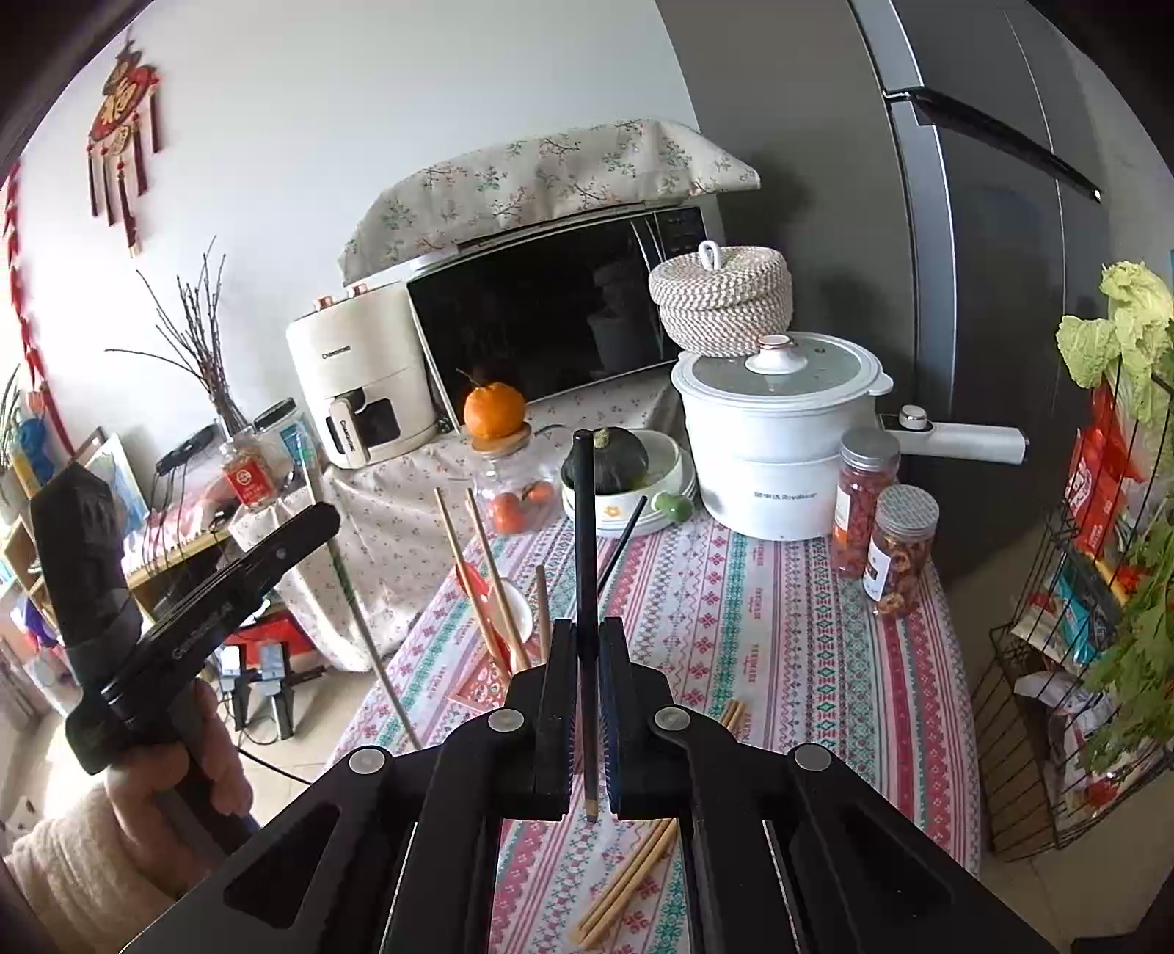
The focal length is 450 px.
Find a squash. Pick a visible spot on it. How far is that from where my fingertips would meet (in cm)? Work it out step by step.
Where the fingertips would meet: pixel (593, 640), depth ≈ 12.9 cm
Squash: pixel (495, 409), depth ≈ 54.2 cm
Ahead = object depth − fingertip depth = 54.2 − 12.9 = 41.3 cm
Right of the fingertips ≈ -11.8 cm
Down from the fingertips ≈ -16.9 cm
Straight-line distance = √(ahead² + right² + down²) = √(41.3² + (-11.8)² + (-16.9)²) = 46.2 cm
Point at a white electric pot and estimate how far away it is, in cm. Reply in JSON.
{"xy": [768, 419], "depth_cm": 37.7}
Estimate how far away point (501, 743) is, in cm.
7.0
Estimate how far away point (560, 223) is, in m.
0.532
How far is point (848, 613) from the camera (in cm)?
37.9
